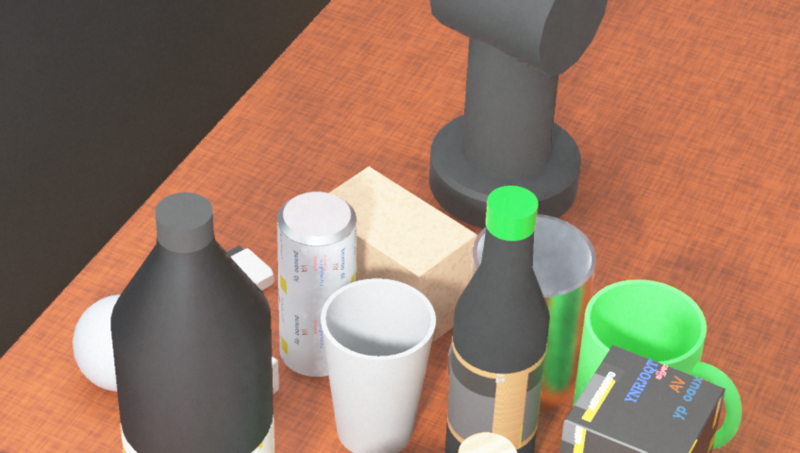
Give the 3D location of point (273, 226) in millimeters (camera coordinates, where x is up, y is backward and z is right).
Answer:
(0, -1413, -98)

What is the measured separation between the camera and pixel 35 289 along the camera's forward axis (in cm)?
179.9

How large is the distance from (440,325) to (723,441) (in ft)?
0.74

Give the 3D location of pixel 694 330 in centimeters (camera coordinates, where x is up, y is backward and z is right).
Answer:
(-6.9, -121.1, 19.4)

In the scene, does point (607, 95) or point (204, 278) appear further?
point (607, 95)

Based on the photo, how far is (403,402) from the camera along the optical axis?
1.21 metres

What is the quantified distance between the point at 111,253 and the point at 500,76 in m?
0.32

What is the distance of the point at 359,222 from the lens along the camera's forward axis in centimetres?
130.0

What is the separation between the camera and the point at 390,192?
1325 mm

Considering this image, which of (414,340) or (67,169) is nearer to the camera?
(414,340)

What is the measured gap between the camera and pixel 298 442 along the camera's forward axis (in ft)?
4.10

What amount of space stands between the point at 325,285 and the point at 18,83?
536 millimetres

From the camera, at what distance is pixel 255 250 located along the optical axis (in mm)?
1392

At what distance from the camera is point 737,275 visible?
1388 mm

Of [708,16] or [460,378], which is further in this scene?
[708,16]

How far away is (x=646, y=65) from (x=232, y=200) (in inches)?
15.41

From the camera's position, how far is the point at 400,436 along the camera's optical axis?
1234 mm
